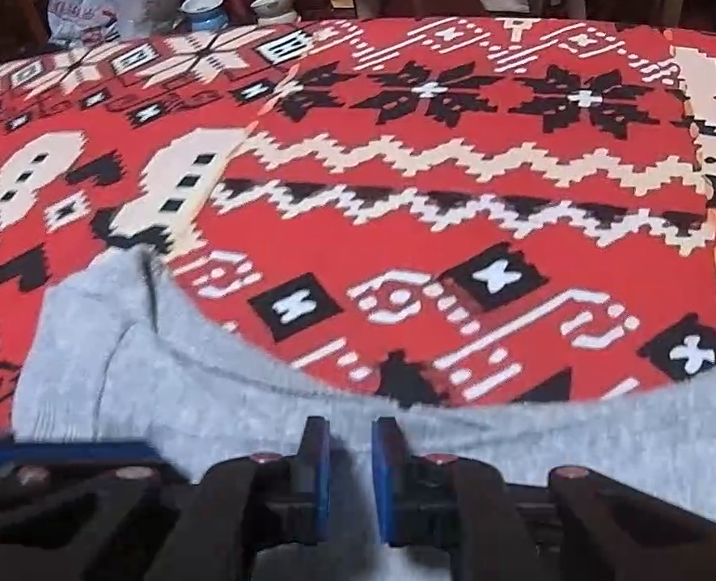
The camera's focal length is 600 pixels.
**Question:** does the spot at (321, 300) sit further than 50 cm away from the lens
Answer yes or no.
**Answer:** no

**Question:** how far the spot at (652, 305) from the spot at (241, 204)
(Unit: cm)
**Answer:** Approximately 18 cm.

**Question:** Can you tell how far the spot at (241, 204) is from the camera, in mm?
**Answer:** 268 mm.

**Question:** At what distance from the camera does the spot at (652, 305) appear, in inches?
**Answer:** Depth: 8 in.

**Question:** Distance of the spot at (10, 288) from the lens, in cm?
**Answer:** 26 cm, roughly.

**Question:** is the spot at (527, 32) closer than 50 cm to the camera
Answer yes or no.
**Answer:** yes

